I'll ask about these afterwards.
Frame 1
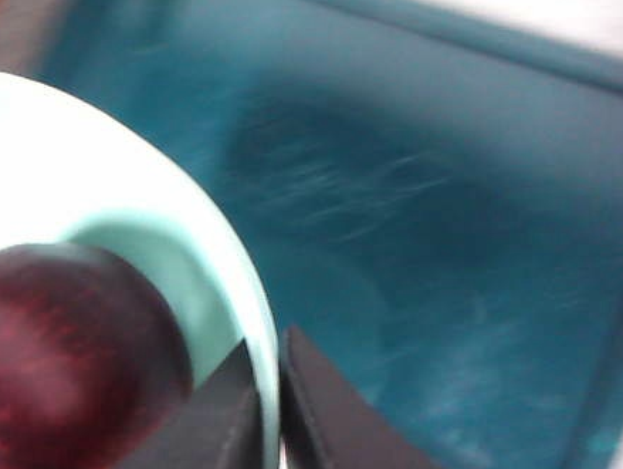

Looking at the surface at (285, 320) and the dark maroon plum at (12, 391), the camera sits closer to the dark maroon plum at (12, 391).
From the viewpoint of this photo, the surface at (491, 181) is 0.235 metres away.
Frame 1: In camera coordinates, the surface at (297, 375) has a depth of 0.102 metres.
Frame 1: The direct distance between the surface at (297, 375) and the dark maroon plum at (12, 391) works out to 0.050 metres.
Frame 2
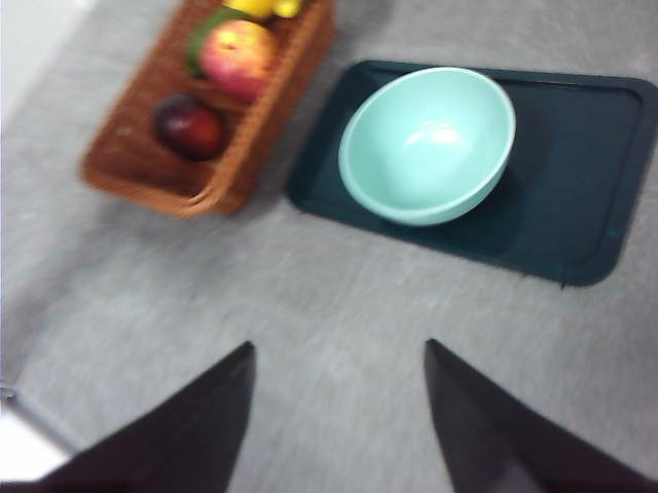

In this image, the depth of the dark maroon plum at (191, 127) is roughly 0.430 metres.
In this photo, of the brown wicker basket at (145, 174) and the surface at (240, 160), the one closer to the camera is the surface at (240, 160).
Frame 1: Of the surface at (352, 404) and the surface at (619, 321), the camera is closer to the surface at (352, 404).
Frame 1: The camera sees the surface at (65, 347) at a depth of 0.116 metres.
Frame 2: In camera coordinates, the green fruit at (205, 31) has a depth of 0.464 metres.
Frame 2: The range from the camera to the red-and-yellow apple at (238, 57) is 0.425 metres.
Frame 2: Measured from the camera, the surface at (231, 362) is 0.108 metres away.
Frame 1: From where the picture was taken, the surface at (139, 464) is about 0.078 metres away.
